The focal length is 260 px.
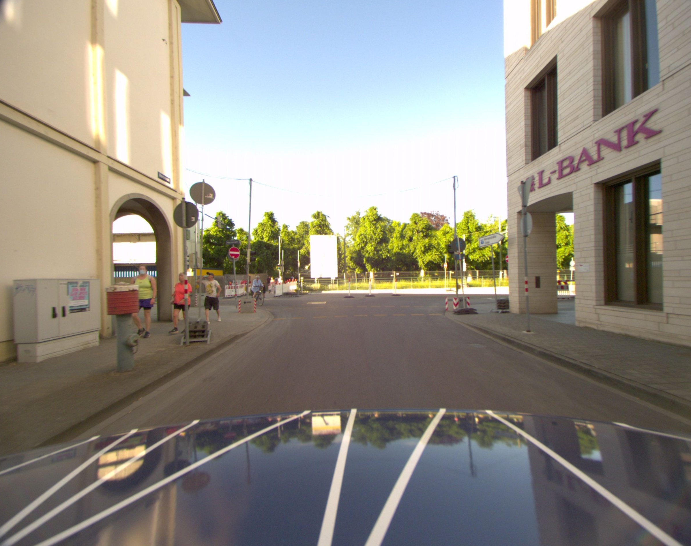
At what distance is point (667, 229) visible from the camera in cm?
479

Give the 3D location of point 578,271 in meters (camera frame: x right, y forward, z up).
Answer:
(6.14, 6.70, 0.03)

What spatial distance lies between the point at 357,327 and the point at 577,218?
674cm

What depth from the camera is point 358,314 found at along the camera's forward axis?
1122 cm

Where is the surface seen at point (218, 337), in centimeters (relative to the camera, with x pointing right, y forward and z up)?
(-349, 735, -178)

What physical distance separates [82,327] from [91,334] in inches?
9.1

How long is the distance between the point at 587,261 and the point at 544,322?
233cm

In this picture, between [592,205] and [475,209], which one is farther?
[475,209]

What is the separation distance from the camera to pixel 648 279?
5.43m

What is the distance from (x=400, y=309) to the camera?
41.0 feet

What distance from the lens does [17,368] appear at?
14.8ft

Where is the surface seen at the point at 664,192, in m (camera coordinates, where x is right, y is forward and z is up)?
(6.08, 4.81, 1.53)

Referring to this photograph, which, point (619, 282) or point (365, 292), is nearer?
point (619, 282)

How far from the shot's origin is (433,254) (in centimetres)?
3319

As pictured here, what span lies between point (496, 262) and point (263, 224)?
37.2 meters

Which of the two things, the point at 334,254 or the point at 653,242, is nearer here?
the point at 653,242

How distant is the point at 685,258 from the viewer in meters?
4.53

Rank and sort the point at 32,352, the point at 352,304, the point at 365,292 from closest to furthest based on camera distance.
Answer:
the point at 32,352 → the point at 352,304 → the point at 365,292

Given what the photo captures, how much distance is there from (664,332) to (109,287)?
12.0 metres

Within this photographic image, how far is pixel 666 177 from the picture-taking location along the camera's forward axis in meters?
4.80

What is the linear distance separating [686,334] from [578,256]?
8.74ft

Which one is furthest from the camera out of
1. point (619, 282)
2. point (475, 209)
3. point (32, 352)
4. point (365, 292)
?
point (475, 209)

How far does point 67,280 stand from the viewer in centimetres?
565
